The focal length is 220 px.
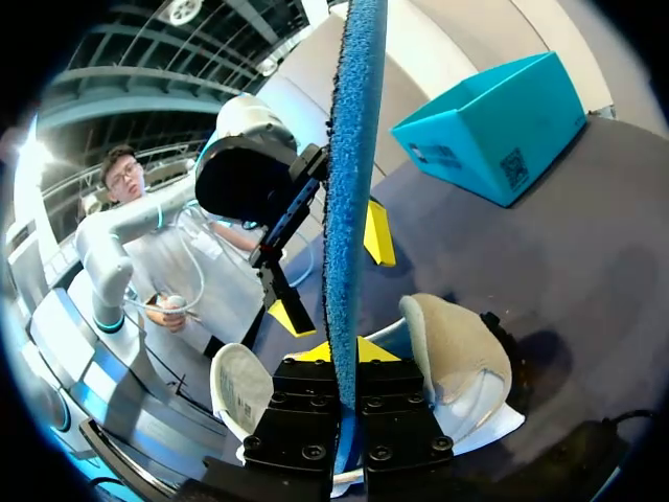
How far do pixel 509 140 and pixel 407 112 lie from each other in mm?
1428

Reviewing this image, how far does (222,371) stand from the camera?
91 mm

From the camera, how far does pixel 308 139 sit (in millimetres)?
1647

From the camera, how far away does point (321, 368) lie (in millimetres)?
80

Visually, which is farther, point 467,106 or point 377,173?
point 377,173

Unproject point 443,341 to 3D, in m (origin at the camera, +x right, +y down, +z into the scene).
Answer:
(0.040, 0.036, 0.083)

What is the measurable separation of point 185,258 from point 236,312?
10.39 inches

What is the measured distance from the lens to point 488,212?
0.255 metres

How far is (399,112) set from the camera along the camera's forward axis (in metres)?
1.303

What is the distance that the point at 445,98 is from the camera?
441 mm

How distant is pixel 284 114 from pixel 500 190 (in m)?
1.862

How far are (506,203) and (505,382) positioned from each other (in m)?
0.242

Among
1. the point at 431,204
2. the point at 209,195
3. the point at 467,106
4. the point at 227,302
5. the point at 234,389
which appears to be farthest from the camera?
the point at 227,302

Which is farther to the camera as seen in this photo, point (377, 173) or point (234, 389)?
point (377, 173)

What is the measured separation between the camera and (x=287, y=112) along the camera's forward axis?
1.506m

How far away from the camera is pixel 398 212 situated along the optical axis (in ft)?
1.534

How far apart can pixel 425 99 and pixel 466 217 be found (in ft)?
4.505

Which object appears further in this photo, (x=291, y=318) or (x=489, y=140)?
(x=489, y=140)

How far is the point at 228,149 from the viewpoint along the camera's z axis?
0.130 metres

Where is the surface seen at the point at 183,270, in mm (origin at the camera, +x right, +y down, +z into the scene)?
(-563, 44, 594)

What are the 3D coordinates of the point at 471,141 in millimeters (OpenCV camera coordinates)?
(141, -133, 199)

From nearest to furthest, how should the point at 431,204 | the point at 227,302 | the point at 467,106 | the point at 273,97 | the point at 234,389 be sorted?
the point at 234,389 < the point at 467,106 < the point at 431,204 < the point at 227,302 < the point at 273,97

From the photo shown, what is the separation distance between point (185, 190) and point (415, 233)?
63.2 cm
